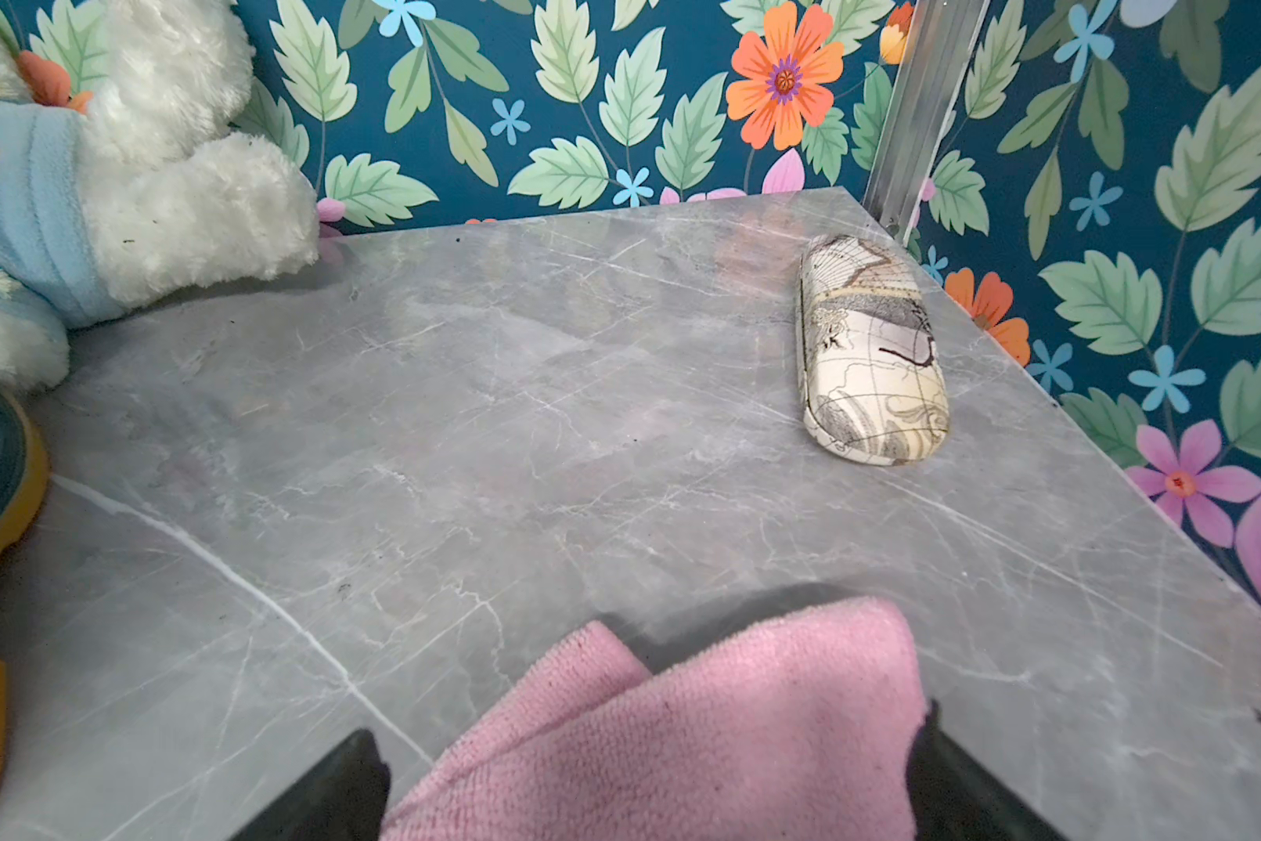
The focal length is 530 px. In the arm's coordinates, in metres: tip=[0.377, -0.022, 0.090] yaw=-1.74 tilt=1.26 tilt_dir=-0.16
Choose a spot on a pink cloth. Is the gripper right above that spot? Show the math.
Pink cloth: at (685, 804)
Going straight down, the gripper lands at: (633, 825)
Error right in the image ~ 0.012 m
Error up in the image ~ 0.004 m
Image right, in the arm's axes = (cos(yaw), sin(yaw)) = (cos(-1.74), sin(-1.74)) = (-0.168, -0.986)
Image up, in the arm's axes = (-sin(yaw), cos(yaw)) = (0.986, -0.168)
Move = error right * image right + error up * image up = 0.012 * (-0.168, -0.986) + 0.004 * (0.986, -0.168) = (0.002, -0.013) m
Target = tip + move = (0.377, -0.022) + (0.002, -0.013) = (0.379, -0.035) m
Distance to move = sqrt(0.002**2 + (-0.013)**2) = 0.013 m
Lined up (within 0.02 m)? 0.013 < 0.02, so yes
